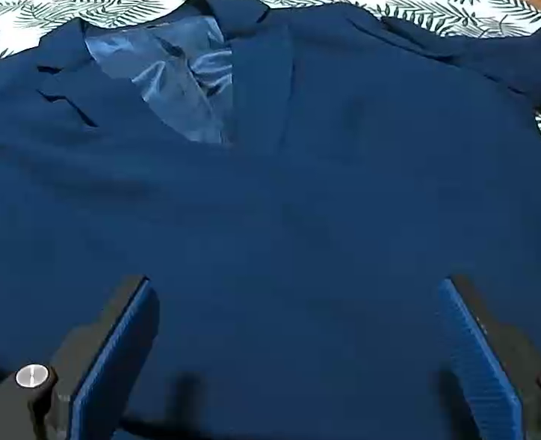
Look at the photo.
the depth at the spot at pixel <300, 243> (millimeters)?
199 millimeters or so.
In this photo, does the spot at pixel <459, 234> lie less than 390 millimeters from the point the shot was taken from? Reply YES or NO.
YES.
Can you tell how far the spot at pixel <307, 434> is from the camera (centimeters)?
Its depth is about 13.0 centimeters.
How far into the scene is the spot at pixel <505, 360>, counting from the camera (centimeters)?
I'd say 7.9 centimeters.
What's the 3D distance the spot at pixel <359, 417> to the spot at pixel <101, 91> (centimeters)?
About 27.2 centimeters.
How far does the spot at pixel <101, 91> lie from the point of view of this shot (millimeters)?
It's about 304 millimeters away.
